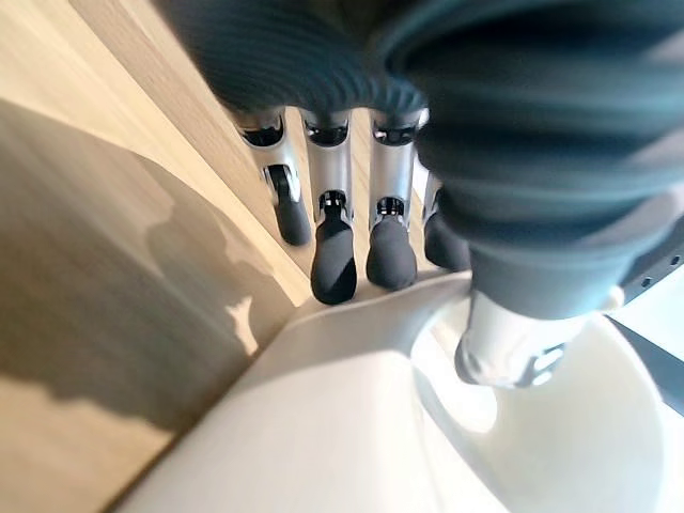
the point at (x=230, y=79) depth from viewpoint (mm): 67
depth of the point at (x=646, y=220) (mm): 45
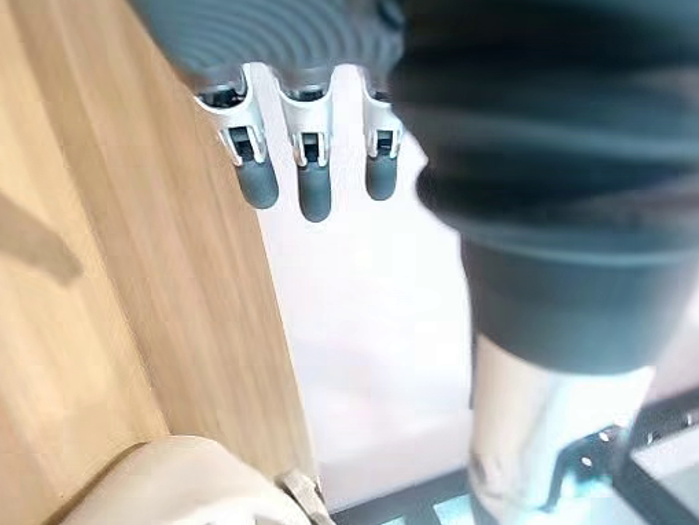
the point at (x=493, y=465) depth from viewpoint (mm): 69
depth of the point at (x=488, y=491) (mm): 72
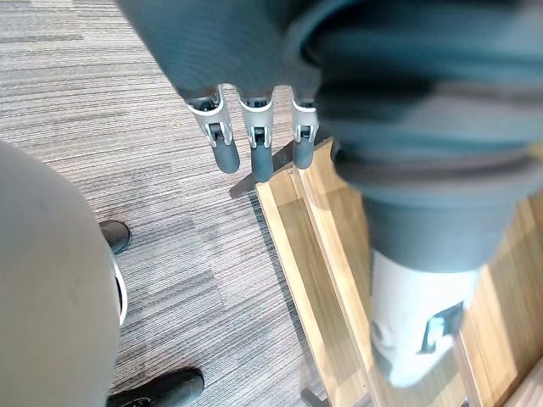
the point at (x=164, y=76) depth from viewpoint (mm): 542
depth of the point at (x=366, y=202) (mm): 63
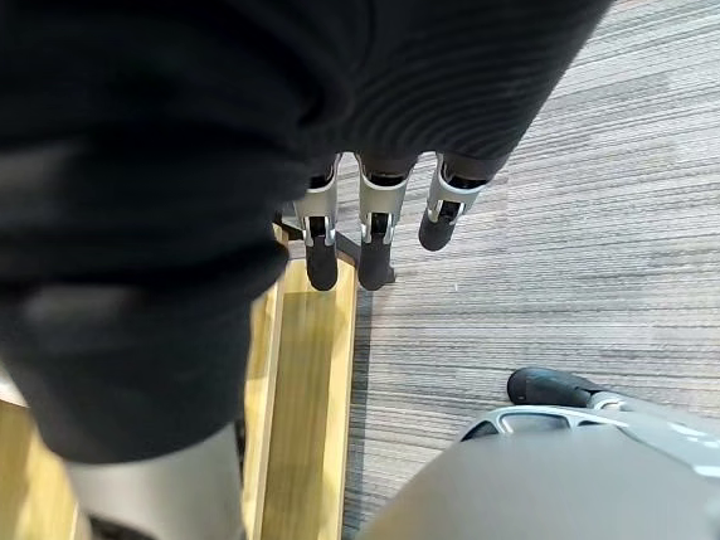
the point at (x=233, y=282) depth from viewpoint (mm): 50
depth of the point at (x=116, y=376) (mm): 44
